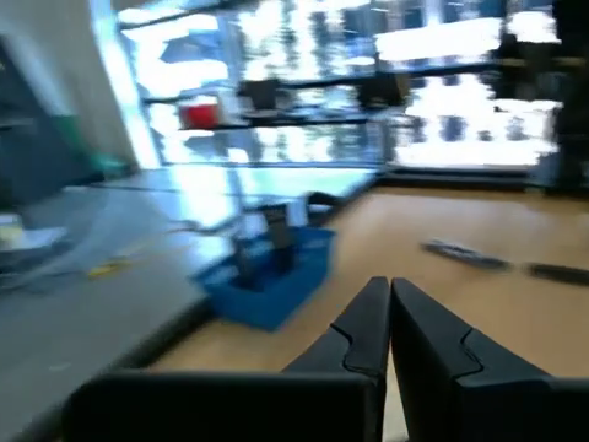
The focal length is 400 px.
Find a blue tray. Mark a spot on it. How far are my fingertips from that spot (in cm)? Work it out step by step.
Where the fingertips would meet: at (386, 294), depth ≈ 11.0 cm
Blue tray: at (260, 307), depth ≈ 40.8 cm
Forward = object depth - fingertip depth = 40.8 - 11.0 = 29.8 cm
Right of the fingertips ≈ -10.2 cm
Down from the fingertips ≈ 6.5 cm
Total distance = √(forward² + right² + down²) = √(29.8² + (-10.2)² + 6.5²) = 32.2 cm
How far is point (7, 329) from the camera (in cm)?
205.5
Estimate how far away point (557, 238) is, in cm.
53.5
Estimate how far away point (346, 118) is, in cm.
202.6
